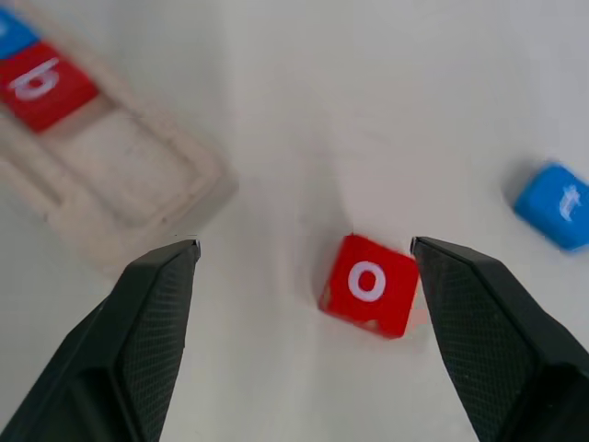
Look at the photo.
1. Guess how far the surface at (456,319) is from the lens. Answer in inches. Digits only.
3.1
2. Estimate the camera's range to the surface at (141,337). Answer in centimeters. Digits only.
6.3
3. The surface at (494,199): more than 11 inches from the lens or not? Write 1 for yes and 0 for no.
0
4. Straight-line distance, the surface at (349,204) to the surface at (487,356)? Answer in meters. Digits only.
0.096
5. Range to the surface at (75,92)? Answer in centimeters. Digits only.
15.1
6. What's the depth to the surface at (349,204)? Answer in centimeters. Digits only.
15.7
